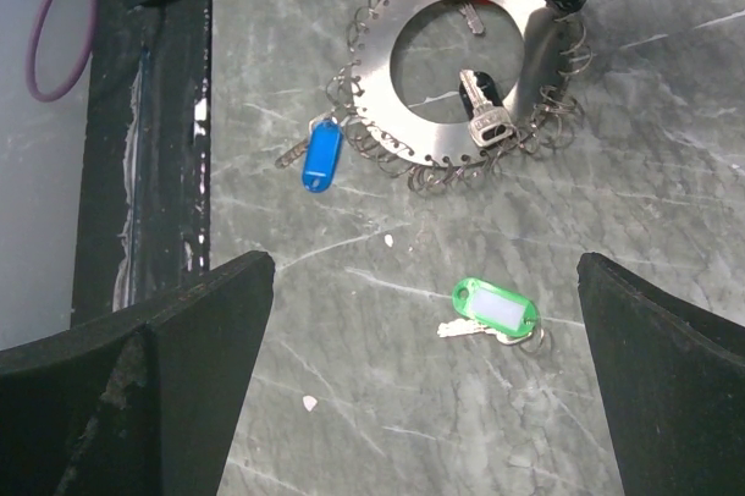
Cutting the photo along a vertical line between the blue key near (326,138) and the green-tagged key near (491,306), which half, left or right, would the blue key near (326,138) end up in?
Left
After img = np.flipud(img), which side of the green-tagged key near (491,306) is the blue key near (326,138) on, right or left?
Left
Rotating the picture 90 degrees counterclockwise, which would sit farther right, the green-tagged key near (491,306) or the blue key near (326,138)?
The green-tagged key
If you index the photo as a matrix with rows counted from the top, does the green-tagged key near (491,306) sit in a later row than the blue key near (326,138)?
Yes
